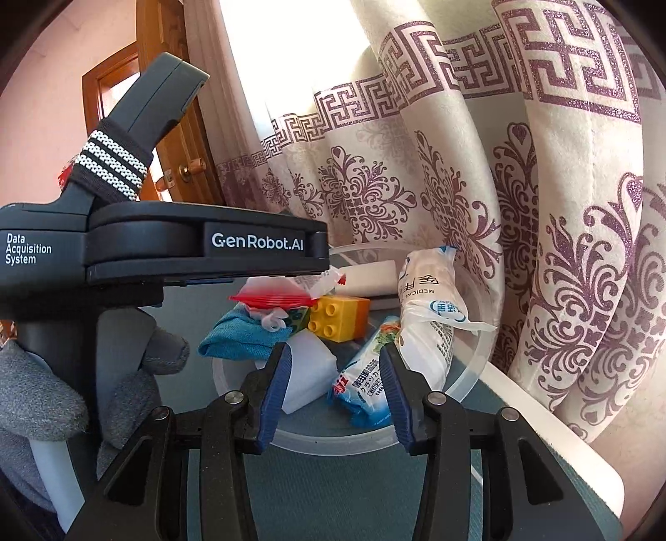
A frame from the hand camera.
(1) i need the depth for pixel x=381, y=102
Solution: 21.5cm from the camera.
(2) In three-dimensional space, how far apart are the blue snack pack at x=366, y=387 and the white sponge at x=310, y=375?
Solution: Estimated: 3.9cm.
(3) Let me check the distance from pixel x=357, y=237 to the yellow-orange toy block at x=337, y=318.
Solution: The distance is about 15.8cm.
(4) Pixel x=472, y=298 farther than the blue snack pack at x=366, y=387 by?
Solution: About 3.1cm.
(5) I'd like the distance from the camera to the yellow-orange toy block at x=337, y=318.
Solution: 18.5cm, roughly.
